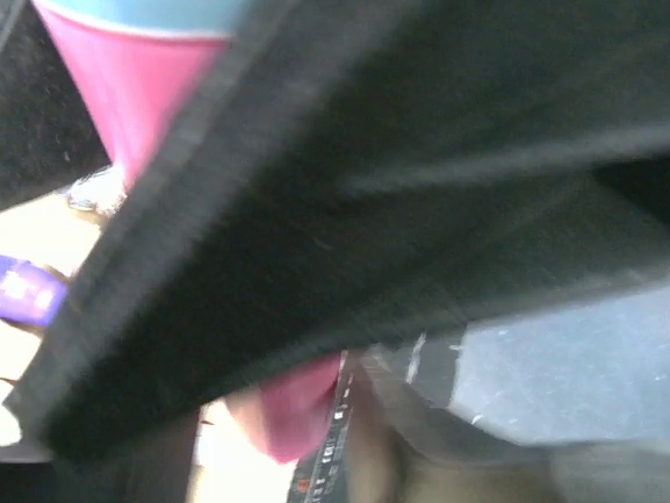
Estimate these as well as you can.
Input: Say the depth of the surface at [434, 411].
A. 87 mm
B. 168 mm
Output: A.
Input: Say the depth of the surface at [532, 387].
A. 1052 mm
B. 546 mm
C. 283 mm
D. 2027 mm
Output: B.
Input: Say the depth of the surface at [357, 24]. Answer in mm.
Output: 34 mm
Input: Say the depth of the surface at [650, 172].
A. 43 mm
B. 96 mm
C. 64 mm
Output: C.
Input: Say the depth of the surface at [469, 444].
A. 70 mm
B. 116 mm
Output: A.
